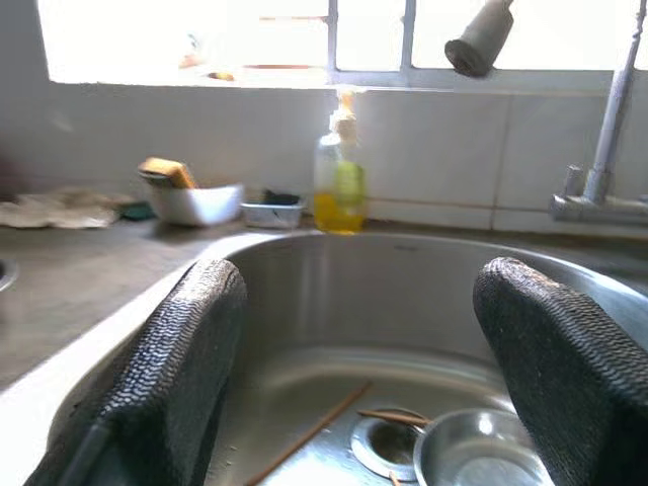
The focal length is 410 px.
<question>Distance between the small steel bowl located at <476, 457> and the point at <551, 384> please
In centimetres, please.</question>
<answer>45.5 centimeters</answer>
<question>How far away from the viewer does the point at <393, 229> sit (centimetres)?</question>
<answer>58.7 centimeters</answer>
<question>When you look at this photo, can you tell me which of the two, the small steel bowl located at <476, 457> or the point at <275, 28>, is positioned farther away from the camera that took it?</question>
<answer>the point at <275, 28></answer>
